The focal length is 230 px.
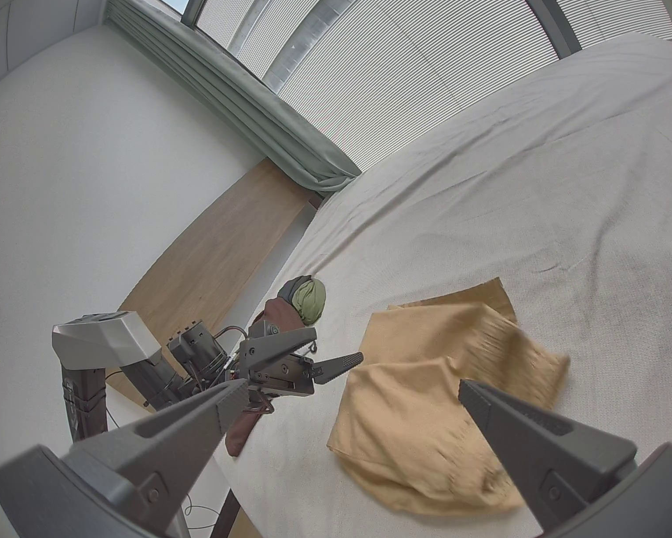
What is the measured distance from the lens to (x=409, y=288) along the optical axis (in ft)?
1.235

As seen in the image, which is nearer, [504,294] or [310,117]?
[504,294]

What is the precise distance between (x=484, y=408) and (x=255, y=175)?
1451mm

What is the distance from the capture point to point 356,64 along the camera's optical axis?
90.6cm

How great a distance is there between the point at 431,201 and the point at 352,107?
0.943 metres

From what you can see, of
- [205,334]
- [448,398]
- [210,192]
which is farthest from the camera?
[210,192]

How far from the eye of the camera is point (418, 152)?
0.821m

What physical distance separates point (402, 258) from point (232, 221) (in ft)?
3.180

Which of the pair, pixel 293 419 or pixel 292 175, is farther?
pixel 292 175

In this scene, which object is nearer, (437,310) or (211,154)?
(437,310)

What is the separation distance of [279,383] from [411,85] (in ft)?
4.286

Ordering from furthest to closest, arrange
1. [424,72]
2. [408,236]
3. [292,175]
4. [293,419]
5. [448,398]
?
[292,175]
[424,72]
[408,236]
[293,419]
[448,398]

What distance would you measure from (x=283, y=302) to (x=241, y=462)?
16.81 inches

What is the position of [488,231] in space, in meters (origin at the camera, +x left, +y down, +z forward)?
(-0.242, -0.061, 0.313)

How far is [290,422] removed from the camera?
14.80 inches

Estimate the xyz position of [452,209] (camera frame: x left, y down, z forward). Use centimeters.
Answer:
(-23.7, -12.3, 42.1)

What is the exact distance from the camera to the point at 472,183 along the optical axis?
1.373ft

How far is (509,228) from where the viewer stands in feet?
0.931

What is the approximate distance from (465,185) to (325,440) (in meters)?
0.556

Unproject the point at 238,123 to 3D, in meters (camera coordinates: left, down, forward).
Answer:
(0.604, -0.876, 1.184)

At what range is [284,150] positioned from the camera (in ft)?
4.146

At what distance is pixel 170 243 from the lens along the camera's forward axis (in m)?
0.912

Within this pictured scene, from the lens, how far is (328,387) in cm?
37.5
